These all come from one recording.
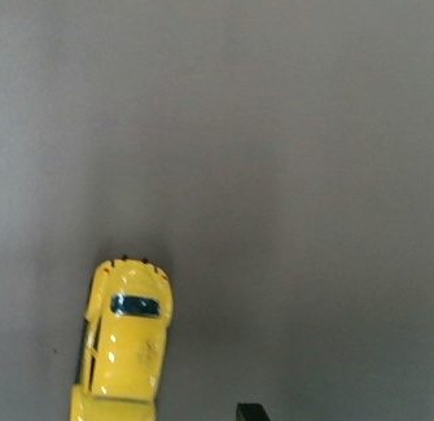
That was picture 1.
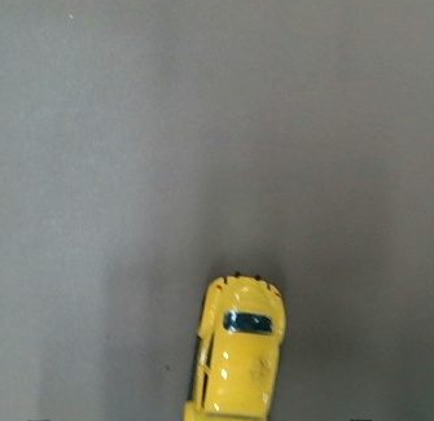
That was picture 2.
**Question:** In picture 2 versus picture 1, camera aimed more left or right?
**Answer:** left

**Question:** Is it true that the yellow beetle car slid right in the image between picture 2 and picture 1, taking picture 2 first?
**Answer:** no

